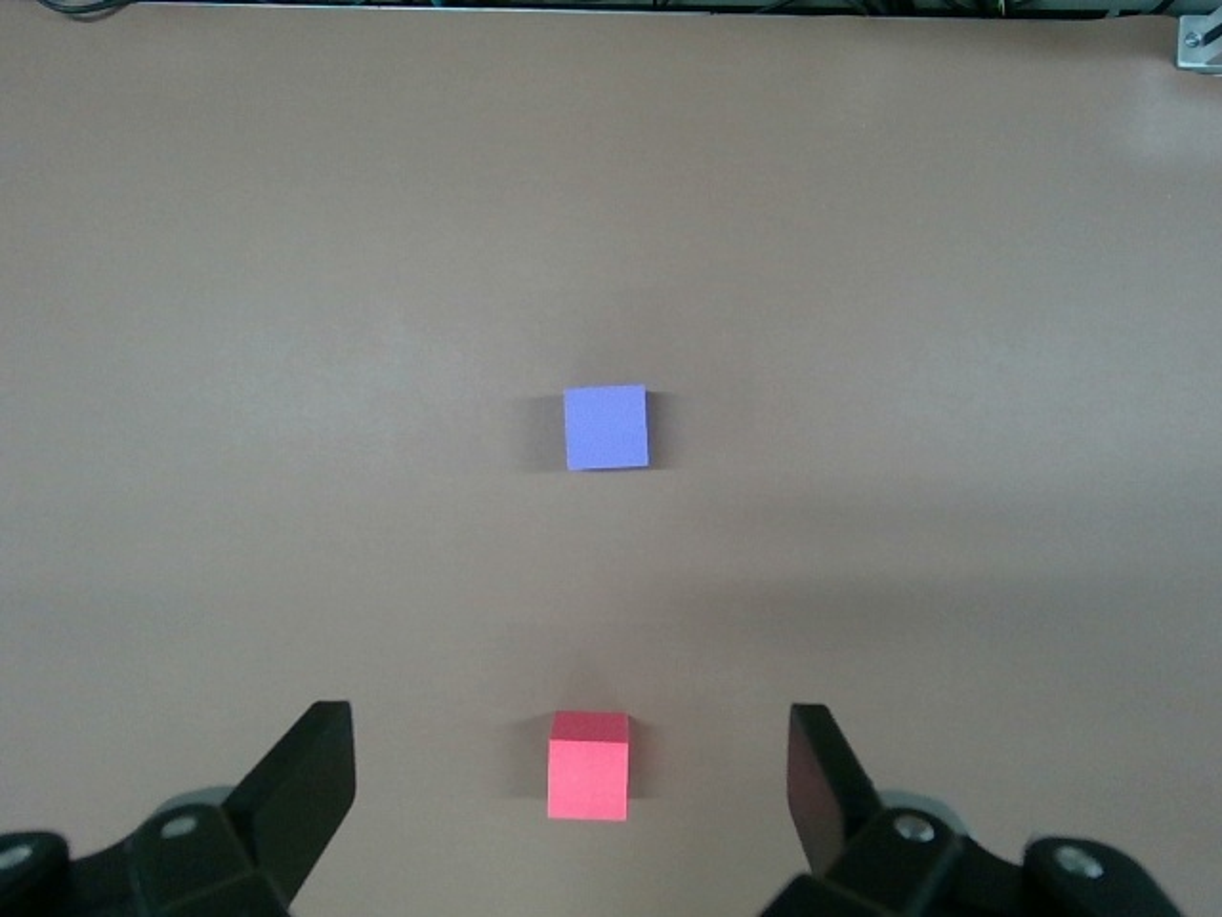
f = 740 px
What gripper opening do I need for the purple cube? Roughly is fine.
6 cm.

